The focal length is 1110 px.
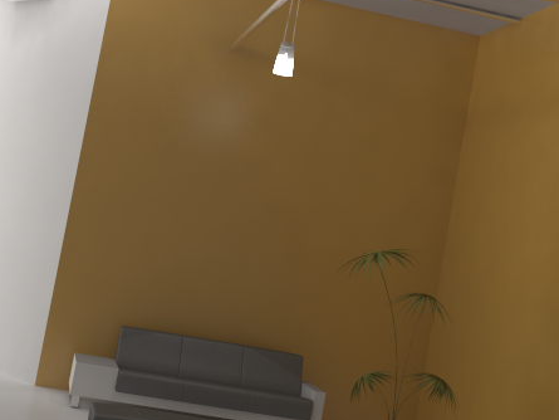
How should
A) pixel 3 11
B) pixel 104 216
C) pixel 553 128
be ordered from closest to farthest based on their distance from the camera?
pixel 553 128
pixel 104 216
pixel 3 11

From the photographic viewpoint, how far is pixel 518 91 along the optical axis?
35.9 ft

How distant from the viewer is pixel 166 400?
34.5 ft

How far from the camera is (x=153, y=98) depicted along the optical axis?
11.6 m

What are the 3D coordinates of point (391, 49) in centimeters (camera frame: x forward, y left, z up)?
(1207, -122, 175)

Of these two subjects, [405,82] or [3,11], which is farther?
[3,11]

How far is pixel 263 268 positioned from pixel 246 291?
292mm

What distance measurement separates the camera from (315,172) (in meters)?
11.9

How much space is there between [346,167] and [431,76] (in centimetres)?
140

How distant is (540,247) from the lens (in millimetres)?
9808

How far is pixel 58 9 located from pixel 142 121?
181 cm

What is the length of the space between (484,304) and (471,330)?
341 mm

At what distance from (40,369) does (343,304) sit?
3.21 metres

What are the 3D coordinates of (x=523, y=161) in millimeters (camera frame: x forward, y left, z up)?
(10514, -2302, 459)

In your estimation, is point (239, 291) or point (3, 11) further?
point (3, 11)

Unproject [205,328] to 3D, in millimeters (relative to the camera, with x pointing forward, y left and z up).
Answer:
(11644, 770, -1230)

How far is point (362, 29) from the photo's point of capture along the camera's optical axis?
12.0 metres

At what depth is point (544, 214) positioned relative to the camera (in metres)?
9.85

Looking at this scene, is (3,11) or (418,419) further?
(3,11)

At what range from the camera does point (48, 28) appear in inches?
486

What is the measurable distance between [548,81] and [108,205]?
4554 millimetres

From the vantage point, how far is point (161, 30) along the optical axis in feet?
38.0

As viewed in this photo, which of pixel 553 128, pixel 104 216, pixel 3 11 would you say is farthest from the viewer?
pixel 3 11
